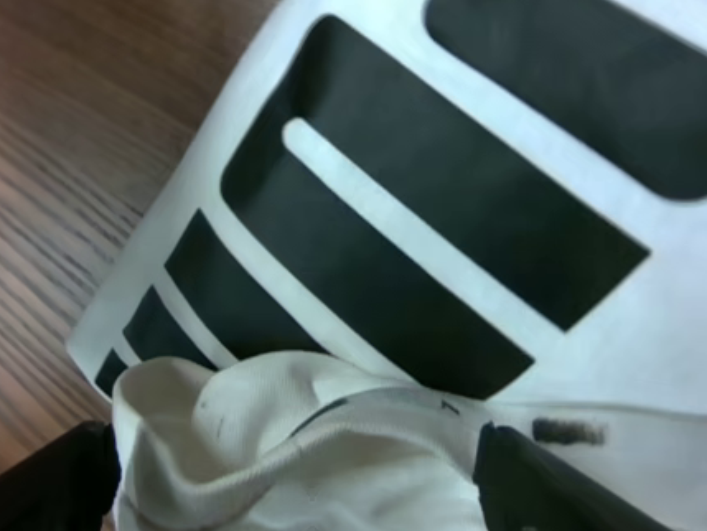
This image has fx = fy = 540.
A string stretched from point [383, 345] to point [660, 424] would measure 3 inches.
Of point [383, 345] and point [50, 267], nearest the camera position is point [383, 345].
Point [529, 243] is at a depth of 6 inches.
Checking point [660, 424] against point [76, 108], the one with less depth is point [660, 424].
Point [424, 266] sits 6 inches from the camera.
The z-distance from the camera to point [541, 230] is 6 inches.
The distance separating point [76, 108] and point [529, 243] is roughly 6 inches.
